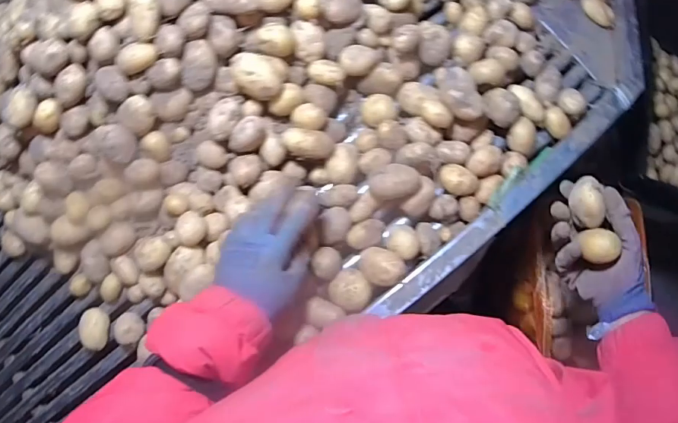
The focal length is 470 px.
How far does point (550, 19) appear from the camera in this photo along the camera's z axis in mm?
621

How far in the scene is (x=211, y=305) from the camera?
1.375 feet

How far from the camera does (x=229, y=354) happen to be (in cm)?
37.4

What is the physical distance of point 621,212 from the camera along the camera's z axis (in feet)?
1.410

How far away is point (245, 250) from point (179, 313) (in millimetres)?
91

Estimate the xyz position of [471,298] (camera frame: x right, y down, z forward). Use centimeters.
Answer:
(28.2, 18.1, 95.2)

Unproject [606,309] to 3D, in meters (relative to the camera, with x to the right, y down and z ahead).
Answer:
(0.294, 0.103, 0.442)

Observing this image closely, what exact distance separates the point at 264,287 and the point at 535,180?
1.108ft

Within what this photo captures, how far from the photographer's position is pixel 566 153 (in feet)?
1.769

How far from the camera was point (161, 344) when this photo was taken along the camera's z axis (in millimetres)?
370

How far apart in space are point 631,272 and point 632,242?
0.102ft

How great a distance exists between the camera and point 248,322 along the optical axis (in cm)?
41.6

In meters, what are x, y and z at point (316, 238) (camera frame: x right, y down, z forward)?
(-0.027, 0.032, 0.545)

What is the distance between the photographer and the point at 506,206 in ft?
1.700

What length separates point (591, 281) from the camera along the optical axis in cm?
46.0

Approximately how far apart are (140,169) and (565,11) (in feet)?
2.155
